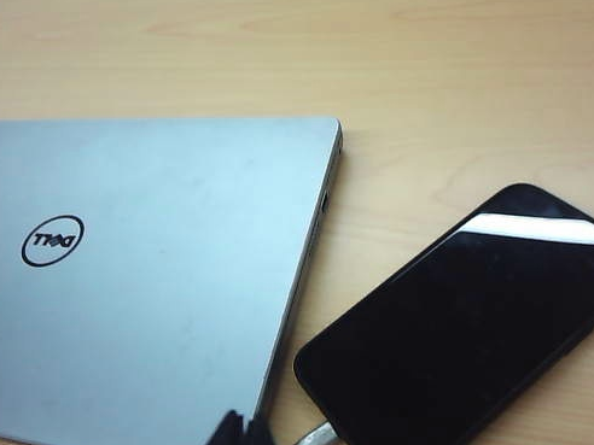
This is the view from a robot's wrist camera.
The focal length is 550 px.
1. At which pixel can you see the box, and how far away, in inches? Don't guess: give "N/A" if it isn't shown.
N/A
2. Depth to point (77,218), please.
13.7 inches
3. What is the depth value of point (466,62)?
15.6 inches
